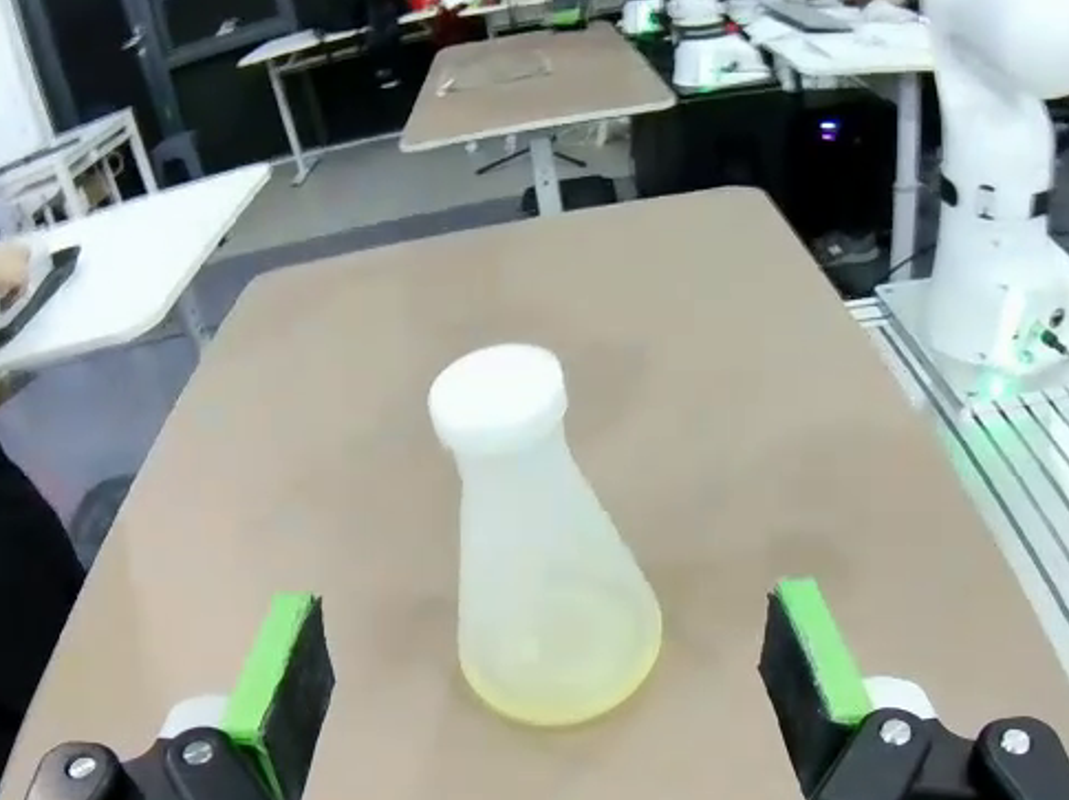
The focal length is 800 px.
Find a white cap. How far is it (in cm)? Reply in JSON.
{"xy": [497, 397], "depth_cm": 29.8}
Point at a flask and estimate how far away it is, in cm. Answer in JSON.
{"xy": [560, 613], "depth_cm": 33.2}
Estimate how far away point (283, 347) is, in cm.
73.6
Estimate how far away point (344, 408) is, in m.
0.625
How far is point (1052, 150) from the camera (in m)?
0.620
